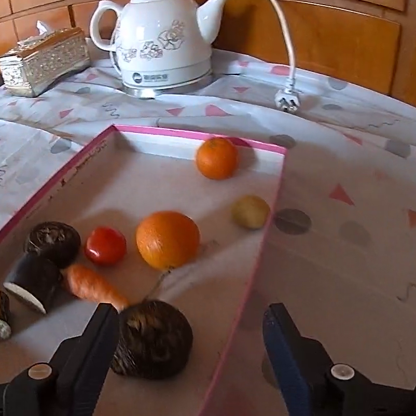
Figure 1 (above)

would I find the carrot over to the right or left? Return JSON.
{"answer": "left"}

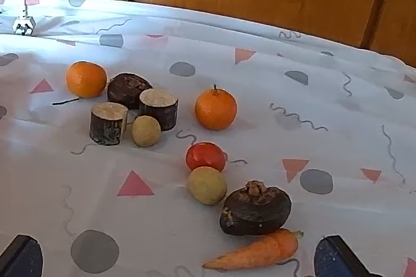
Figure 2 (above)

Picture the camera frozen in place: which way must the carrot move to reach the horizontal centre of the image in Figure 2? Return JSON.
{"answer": "left"}

